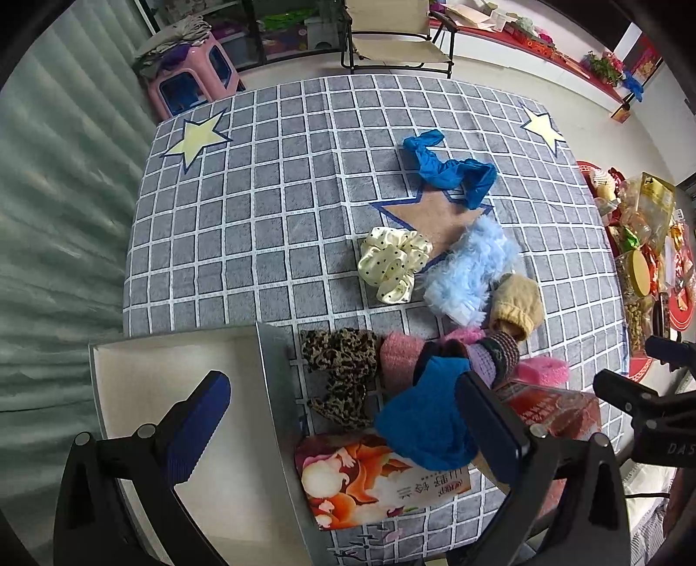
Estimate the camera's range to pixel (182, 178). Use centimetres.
I'd estimate 31 centimetres.
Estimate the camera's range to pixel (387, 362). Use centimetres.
I'd estimate 25 centimetres.
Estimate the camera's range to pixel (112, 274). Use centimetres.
I'd estimate 60 centimetres.
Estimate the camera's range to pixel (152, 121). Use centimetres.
I'd estimate 75 centimetres.
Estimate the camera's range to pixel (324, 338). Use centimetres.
I'd estimate 23 centimetres.
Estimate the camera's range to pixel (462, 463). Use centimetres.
I'd estimate 15 centimetres.
